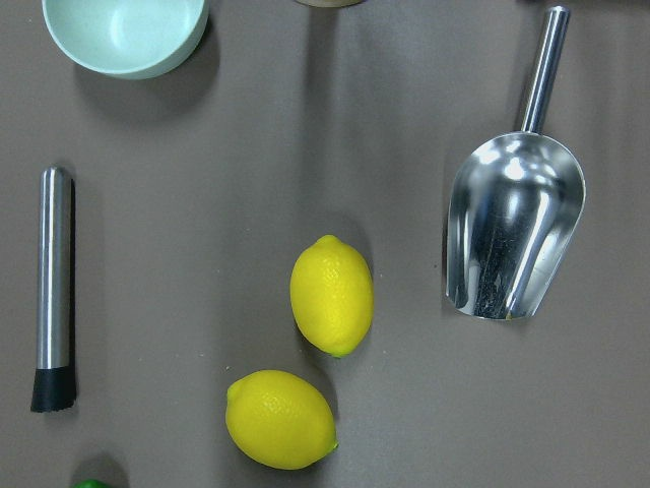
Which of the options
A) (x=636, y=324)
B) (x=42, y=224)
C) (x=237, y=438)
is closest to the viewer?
(x=237, y=438)

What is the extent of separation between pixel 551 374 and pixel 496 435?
0.221ft

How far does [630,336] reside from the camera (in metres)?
0.377

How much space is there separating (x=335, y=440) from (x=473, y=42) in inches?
13.71

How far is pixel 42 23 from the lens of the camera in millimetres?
434

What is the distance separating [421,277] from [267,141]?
6.96 inches

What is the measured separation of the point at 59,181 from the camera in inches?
16.01

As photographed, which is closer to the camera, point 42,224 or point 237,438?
point 237,438

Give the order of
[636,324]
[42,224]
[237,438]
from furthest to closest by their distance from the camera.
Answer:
1. [42,224]
2. [636,324]
3. [237,438]

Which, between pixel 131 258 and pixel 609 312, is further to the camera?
pixel 131 258

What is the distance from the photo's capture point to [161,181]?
1.365 feet

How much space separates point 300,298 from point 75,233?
22.2 cm

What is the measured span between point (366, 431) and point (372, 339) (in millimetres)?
76

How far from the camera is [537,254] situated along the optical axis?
359 mm

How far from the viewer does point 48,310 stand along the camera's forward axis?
1.297ft

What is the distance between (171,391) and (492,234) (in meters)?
0.298

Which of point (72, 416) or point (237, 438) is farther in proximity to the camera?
point (72, 416)

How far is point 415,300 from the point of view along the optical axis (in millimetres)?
393

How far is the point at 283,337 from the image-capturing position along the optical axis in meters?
0.400

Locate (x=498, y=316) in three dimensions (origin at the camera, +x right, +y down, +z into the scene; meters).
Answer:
(0.137, 0.059, 0.375)

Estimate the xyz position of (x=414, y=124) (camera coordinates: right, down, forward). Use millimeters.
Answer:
(76, -101, 401)

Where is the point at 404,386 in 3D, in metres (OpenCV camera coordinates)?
(0.065, 0.120, 0.390)

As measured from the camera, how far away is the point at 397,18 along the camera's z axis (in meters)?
0.408
